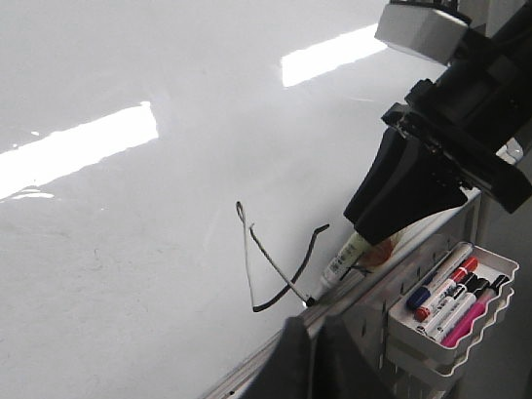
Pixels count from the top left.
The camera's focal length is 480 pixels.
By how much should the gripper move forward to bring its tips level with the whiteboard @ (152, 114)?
Looks like 254mm.

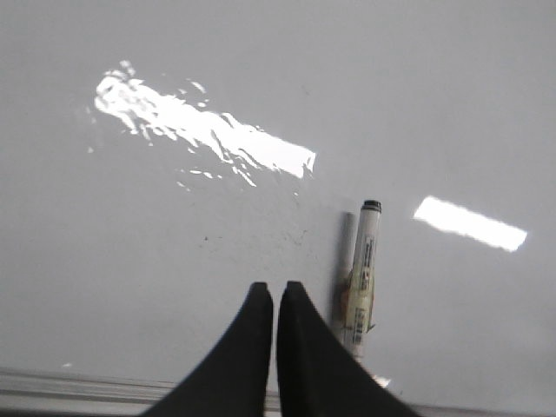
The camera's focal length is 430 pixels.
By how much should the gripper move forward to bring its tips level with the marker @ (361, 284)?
Looks like 162mm.

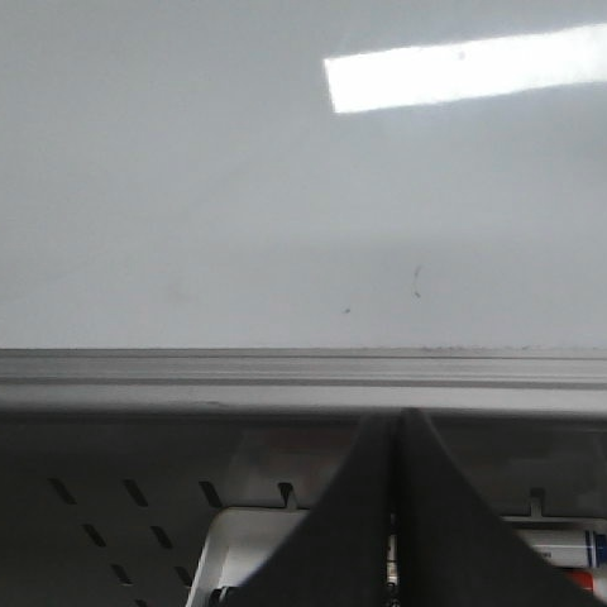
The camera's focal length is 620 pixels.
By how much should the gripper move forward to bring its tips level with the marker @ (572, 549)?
Looks like 134mm.

